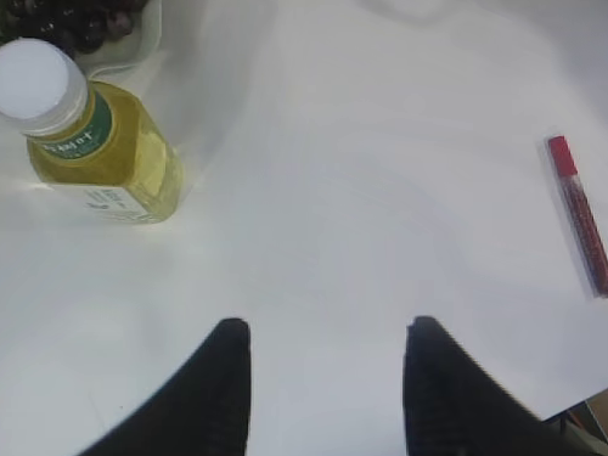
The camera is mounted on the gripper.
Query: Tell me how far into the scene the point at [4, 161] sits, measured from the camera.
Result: 18.5 in
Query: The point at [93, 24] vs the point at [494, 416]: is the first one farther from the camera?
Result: yes
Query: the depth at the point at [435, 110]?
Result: 19.0 in
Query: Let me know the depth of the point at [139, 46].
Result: 18.1 in
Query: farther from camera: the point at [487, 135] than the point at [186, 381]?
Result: yes
